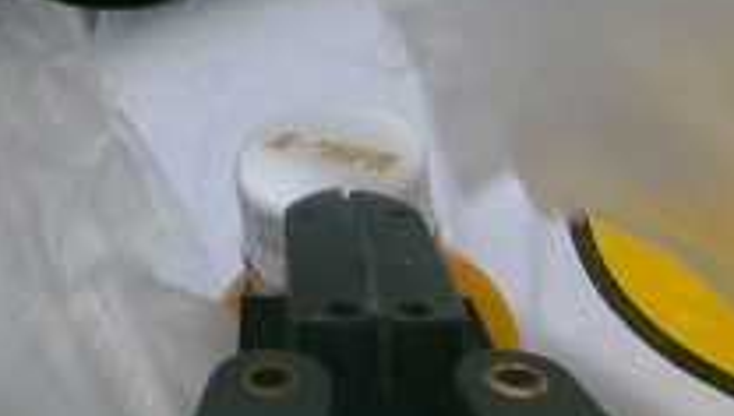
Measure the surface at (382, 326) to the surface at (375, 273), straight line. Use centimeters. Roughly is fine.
1 centimeter.
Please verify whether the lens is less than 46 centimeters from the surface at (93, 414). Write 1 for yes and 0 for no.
1
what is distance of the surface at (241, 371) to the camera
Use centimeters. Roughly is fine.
7 centimeters.
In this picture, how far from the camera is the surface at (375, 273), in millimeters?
90 millimeters.
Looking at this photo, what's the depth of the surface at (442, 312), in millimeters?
82 millimeters.
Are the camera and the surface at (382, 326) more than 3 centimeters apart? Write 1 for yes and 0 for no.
1
